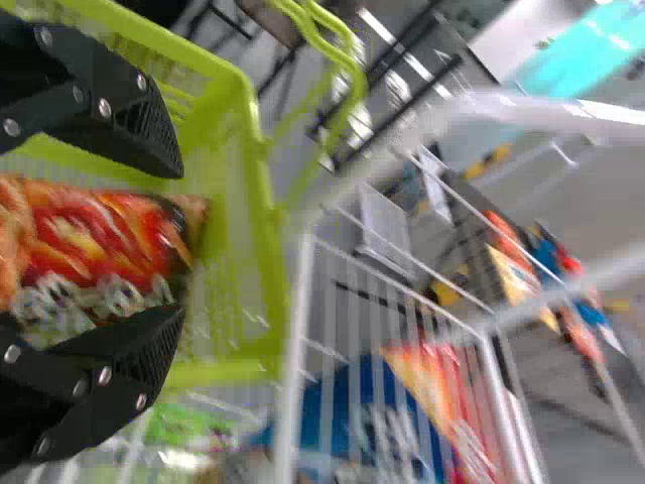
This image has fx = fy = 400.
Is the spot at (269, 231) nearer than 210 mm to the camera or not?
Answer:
no
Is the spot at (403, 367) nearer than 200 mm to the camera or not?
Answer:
no
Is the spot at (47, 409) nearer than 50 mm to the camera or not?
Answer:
no
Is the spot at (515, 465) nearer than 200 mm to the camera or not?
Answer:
no
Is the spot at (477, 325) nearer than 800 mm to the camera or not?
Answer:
yes
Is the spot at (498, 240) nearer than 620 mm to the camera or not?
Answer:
no
